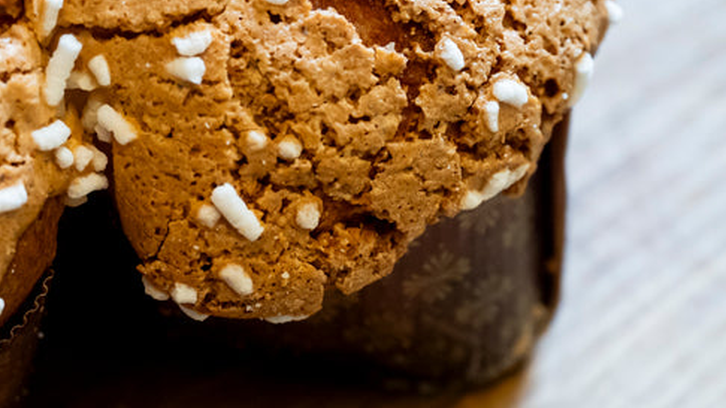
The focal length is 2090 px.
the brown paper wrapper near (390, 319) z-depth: 342mm
